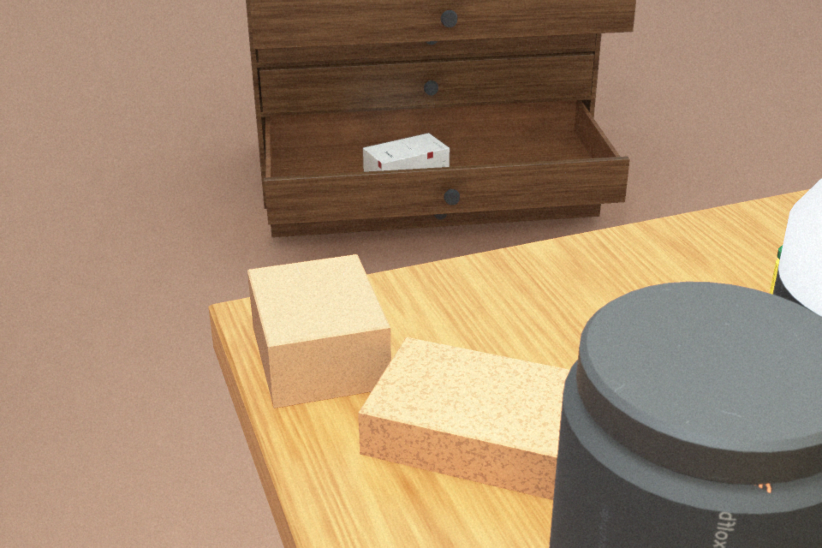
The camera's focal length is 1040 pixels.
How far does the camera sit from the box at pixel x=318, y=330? about 45.3 cm
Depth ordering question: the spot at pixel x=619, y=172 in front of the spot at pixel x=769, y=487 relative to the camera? no
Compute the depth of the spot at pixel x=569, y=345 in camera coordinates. about 50.2 cm
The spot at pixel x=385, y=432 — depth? about 42.4 cm
